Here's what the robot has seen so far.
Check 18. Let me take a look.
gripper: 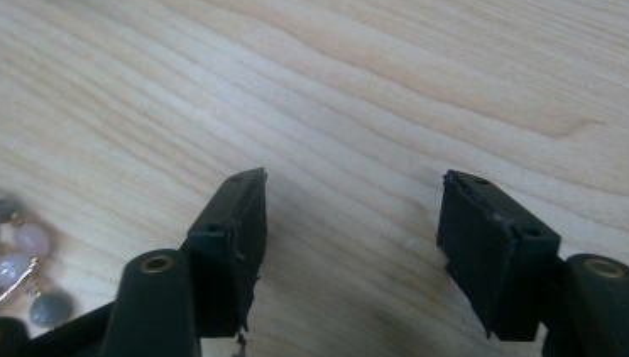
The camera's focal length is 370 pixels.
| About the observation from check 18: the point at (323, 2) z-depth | 5.6 inches |
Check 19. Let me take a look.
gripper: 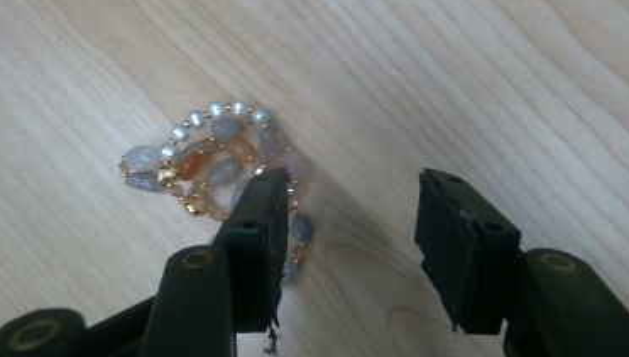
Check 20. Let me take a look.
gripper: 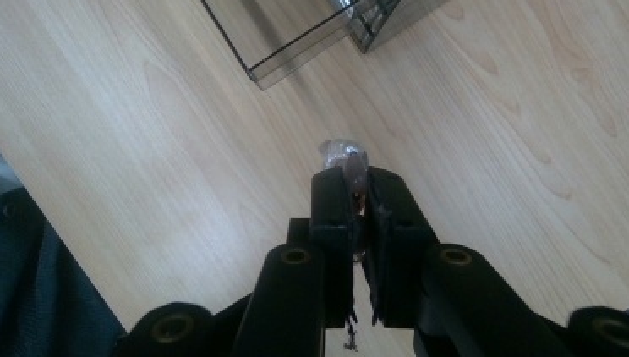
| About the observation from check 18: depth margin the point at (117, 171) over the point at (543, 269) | 2.0 inches |
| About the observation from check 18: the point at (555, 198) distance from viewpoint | 4.5 inches |
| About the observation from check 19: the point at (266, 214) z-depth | 3.1 inches |
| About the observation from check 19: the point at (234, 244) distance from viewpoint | 2.8 inches |
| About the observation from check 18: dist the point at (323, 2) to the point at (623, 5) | 4.6 inches |
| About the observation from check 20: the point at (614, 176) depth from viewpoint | 11.7 inches |
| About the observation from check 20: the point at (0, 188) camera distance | 12.1 inches |
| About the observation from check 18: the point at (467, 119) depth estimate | 4.9 inches |
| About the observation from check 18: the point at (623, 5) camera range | 5.6 inches |
